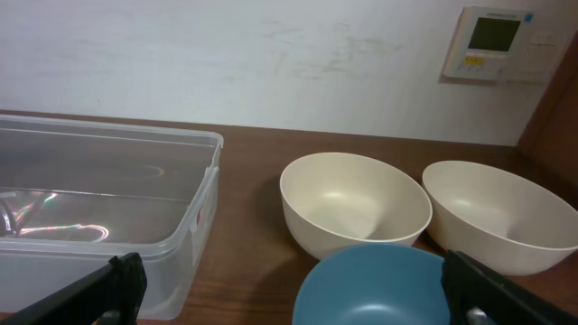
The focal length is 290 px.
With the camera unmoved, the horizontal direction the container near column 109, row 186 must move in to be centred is right.
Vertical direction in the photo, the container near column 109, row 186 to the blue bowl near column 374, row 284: down.
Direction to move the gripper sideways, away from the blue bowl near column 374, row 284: left.
